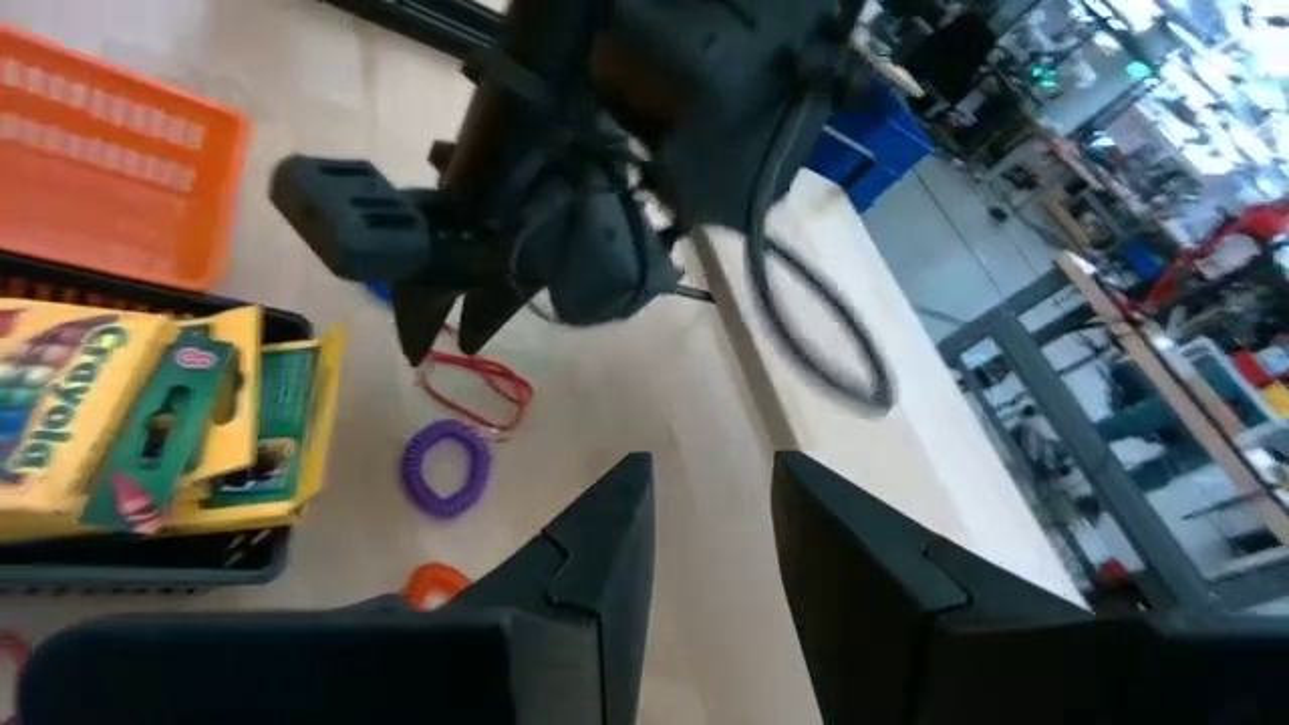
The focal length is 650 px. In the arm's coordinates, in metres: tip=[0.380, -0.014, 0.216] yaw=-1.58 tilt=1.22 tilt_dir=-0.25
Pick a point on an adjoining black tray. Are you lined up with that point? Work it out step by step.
Adjoining black tray: at (95, 564)
Where the gripper would land if lowered straight down: below the picture
Offset right in the picture ~ -0.099 m
Offset up in the picture ~ 0.032 m
Picture right, in the arm's axes = (cos(yaw), sin(yaw)) = (cos(-1.58), sin(-1.58)) = (-0.009, -1.000)
Picture up, in the arm's axes = (-sin(yaw), cos(yaw)) = (1.000, -0.009)
Move = offset right * picture right + offset up * picture up = -0.099 * (-0.009, -1.000) + 0.032 * (1.000, -0.009) = (0.033, 0.099) m
Target = tip + move = (0.380, -0.014) + (0.033, 0.099) = (0.413, 0.085) m
Distance to move = sqrt(0.033**2 + 0.099**2) = 0.104 m
Lined up (within 0.02 m)? 0.104 >= 0.02, so no
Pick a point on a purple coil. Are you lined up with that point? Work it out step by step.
Purple coil: at (446, 506)
Where the gripper would land if lowered straight down: below the picture
Offset right in the picture ~ 0.009 m
Offset up in the picture ~ 0.110 m
Picture right, in the arm's axes = (cos(yaw), sin(yaw)) = (cos(-1.58), sin(-1.58)) = (-0.009, -1.000)
Picture up, in the arm's axes = (-sin(yaw), cos(yaw)) = (1.000, -0.009)
Move = offset right * picture right + offset up * picture up = 0.009 * (-0.009, -1.000) + 0.110 * (1.000, -0.009) = (0.110, -0.010) m
Target = tip + move = (0.380, -0.014) + (0.110, -0.010) = (0.490, -0.024) m
Distance to move = sqrt(0.110**2 + (-0.010)**2) = 0.110 m
Lined up (within 0.02 m)? 0.110 >= 0.02, so no
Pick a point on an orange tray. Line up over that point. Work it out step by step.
Orange tray: at (123, 152)
Where the gripper would land if lowered straight down: below the picture
Offset right in the picture ~ -0.186 m
Offset up in the picture ~ 0.216 m
Picture right, in the arm's axes = (cos(yaw), sin(yaw)) = (cos(-1.58), sin(-1.58)) = (-0.009, -1.000)
Picture up, in the arm's axes = (-sin(yaw), cos(yaw)) = (1.000, -0.009)
Move = offset right * picture right + offset up * picture up = -0.186 * (-0.009, -1.000) + 0.216 * (1.000, -0.009) = (0.218, 0.184) m
Target = tip + move = (0.380, -0.014) + (0.218, 0.184) = (0.598, 0.170) m
Distance to move = sqrt(0.218**2 + 0.184**2) = 0.285 m
Lined up already (within 0.02 m)? 0.285 >= 0.02, so no
